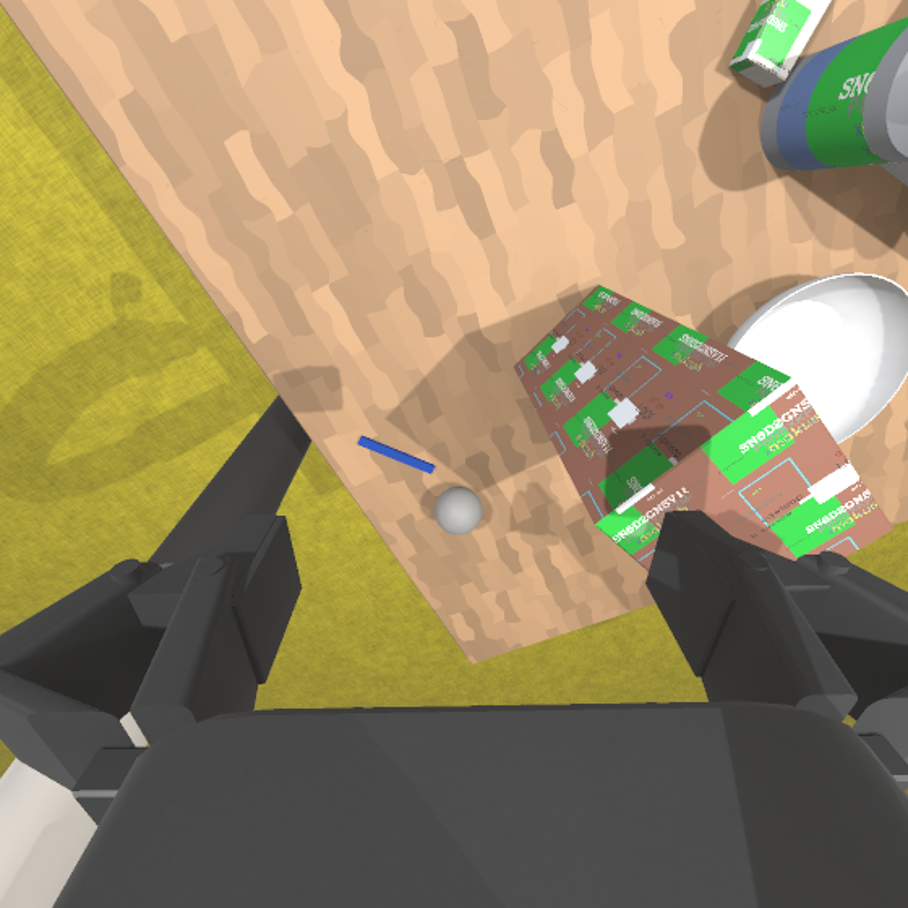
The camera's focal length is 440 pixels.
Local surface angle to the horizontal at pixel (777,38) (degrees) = 0
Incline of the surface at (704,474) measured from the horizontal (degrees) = 0
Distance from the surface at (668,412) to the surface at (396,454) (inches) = 9.5
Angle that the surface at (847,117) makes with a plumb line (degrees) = 0
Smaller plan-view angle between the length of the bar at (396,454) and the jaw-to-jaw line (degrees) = 27
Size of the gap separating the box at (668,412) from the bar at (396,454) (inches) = 4.3
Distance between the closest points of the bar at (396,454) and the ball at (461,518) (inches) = 0.8
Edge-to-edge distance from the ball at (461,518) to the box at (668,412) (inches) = 3.9
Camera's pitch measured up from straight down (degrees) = 30
